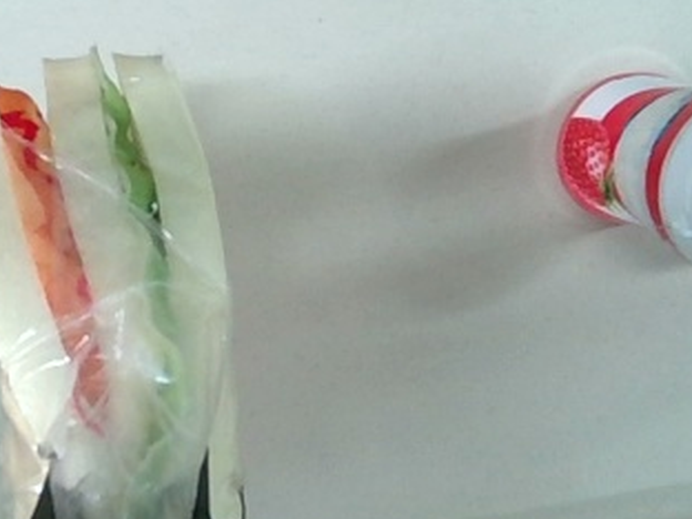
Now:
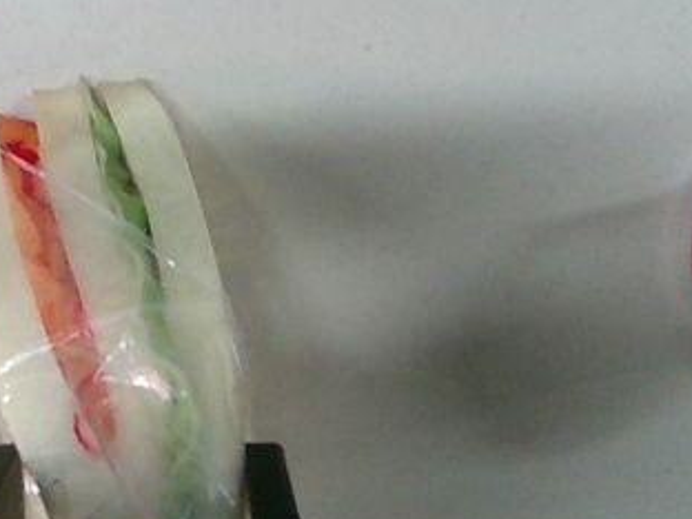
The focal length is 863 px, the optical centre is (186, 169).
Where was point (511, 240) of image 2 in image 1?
[427, 155]
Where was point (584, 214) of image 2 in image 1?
[478, 134]
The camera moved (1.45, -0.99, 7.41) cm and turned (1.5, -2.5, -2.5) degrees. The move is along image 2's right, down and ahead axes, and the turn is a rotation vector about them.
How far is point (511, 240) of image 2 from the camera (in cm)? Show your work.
Same point in image 1: (427, 155)
Lens distortion: small
Corrected for the turn = (427, 155) rotated by (-1.5, 2.5, 2.5) degrees = (468, 189)
Parallax in y = 189 - 240 = -51 px
Pixels from centre = 189 - 169 = 20 px
Depth = (focal length · move down - pixels from centre · move ahead) / parallax = (863 · (-0.99) - 20 · 7.41) / (-51) = (-854.37 - 148.2) / (-51) = -1002.57 / (-51) = 19.7 cm
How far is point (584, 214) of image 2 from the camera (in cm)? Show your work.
Same point in image 1: (478, 134)
Lens distortion: small
Corrected for the turn = (478, 134) rotated by (-1.5, 2.5, 2.5) degrees = (521, 170)
Parallax in x = 521 - 584 = -63 px
Pixels from centre = 521 - 186 = 335 px
Depth = (focal length · move right - pixels from centre · move ahead) / parallax = (863 · 1.45 - 335 · 7.41) / (-63) = (1251.35 - 2482.35) / (-63) = -1231 / (-63) = 19.5 cm
